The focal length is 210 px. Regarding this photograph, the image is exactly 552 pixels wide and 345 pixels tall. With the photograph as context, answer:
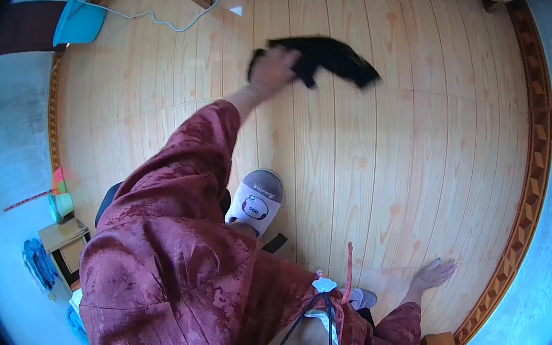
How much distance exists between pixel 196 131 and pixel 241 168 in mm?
297

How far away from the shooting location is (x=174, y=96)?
59.8 centimetres

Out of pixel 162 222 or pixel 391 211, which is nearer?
pixel 162 222

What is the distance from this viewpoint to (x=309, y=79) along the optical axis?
0.464 meters

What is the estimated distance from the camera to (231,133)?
345mm

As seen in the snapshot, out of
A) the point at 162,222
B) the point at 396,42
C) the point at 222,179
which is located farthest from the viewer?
the point at 396,42

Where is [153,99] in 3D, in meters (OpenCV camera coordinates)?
(-0.450, -0.262, 0.633)

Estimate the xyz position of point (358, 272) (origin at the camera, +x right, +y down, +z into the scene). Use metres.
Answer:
(0.249, 0.308, 0.550)

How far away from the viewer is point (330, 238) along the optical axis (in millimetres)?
551

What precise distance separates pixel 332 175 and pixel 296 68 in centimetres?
28.2

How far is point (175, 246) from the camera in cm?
13.0

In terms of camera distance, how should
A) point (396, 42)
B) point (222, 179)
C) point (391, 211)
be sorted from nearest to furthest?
1. point (222, 179)
2. point (396, 42)
3. point (391, 211)

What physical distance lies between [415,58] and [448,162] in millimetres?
273

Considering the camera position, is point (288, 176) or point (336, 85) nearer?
point (336, 85)

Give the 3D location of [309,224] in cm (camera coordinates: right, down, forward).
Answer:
(9.1, 14.3, 55.9)

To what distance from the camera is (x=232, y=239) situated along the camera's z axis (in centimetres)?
18.1

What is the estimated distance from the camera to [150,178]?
20.2 centimetres

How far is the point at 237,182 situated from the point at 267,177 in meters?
0.104

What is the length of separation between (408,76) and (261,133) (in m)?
0.404

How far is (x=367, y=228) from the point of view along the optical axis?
510 mm

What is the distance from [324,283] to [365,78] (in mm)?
433

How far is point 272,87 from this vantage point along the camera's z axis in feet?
1.436

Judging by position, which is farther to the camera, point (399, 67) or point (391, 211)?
point (391, 211)
